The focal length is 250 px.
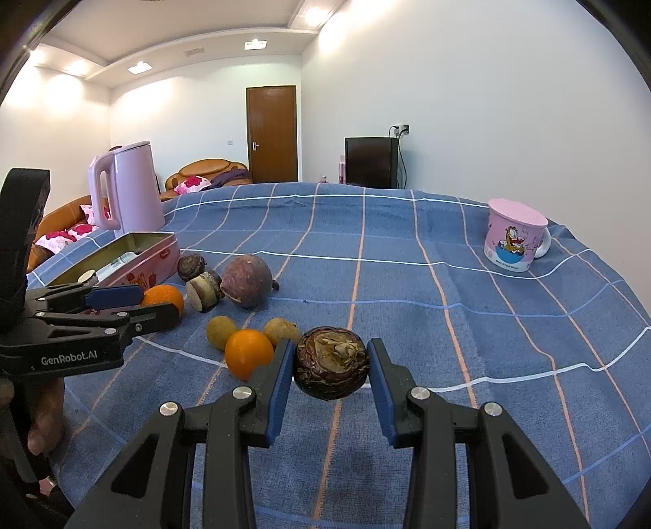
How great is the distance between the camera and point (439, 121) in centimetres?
114.9

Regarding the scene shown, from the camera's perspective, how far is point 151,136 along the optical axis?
291.9 cm

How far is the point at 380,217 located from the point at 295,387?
0.328m

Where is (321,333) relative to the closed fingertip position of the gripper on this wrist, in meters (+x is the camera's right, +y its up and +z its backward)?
(-0.004, 0.011, 0.010)

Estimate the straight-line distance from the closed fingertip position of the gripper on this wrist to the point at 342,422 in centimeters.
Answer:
4.8

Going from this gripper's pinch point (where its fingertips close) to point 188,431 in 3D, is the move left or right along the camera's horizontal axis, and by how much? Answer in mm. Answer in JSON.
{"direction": "left", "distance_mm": 44}

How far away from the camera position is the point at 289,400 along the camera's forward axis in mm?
145

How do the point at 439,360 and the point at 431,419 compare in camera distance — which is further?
the point at 439,360

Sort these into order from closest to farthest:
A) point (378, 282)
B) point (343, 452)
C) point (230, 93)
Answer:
point (343, 452), point (378, 282), point (230, 93)

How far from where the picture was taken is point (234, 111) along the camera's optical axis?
3.299 meters

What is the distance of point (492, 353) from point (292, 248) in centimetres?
27.8

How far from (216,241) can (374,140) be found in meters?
1.617

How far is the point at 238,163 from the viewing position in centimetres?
351.1

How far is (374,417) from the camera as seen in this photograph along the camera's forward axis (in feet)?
0.433

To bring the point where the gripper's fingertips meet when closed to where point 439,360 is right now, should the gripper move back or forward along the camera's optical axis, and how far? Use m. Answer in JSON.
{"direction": "forward", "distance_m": 0.038}

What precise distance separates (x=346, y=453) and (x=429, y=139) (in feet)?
5.351

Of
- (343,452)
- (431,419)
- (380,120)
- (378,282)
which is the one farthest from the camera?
(380,120)

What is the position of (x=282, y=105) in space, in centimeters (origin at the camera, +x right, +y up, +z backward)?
(-80.5, 305.5, -353.9)

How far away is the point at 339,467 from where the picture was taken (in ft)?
0.344

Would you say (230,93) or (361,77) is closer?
(361,77)

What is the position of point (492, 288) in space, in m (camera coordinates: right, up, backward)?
(0.196, -0.010, -0.254)

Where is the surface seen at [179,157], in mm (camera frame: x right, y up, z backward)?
(-2509, 2074, -3304)

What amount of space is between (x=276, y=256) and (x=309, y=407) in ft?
0.724

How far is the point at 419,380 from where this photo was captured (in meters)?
0.154

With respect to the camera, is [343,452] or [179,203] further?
[179,203]

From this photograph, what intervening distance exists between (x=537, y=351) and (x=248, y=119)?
4.596 metres

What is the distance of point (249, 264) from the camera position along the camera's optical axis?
21.4 centimetres
